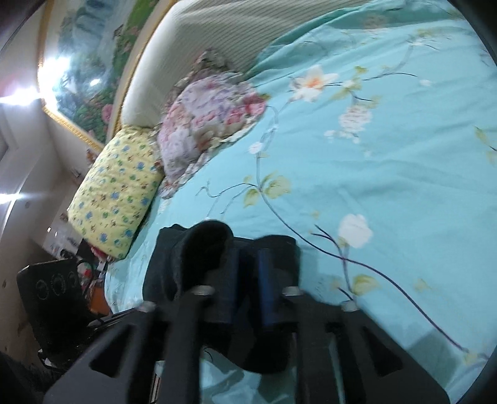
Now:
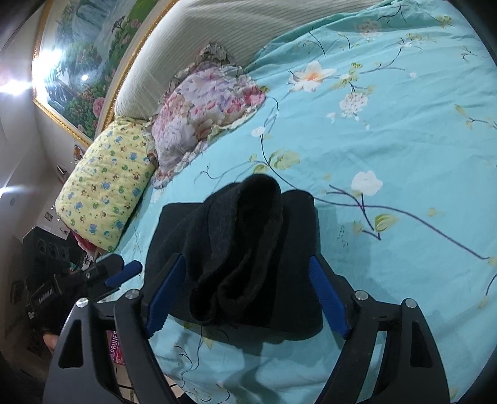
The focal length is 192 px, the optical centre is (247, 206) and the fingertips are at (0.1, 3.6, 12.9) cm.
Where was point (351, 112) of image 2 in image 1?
[351, 131]
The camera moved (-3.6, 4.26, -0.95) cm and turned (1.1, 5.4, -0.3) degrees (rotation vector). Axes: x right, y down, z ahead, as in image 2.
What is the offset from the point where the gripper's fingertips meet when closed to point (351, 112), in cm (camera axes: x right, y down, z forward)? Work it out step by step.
Match in image 1: (351, 131)
Lens distortion: too large to triangulate
Estimated depth ≈ 19.8 cm
Right of the camera ≈ 13.3 cm
Down from the camera ≈ -12.0 cm
From the fingertips = (right, down, depth) - fingertips = (13.3, -12.0, 19.8) - (0.1, 3.6, 12.9) = (13.2, -15.6, 6.9) cm
If I closed now, would that point be between the fingertips? no
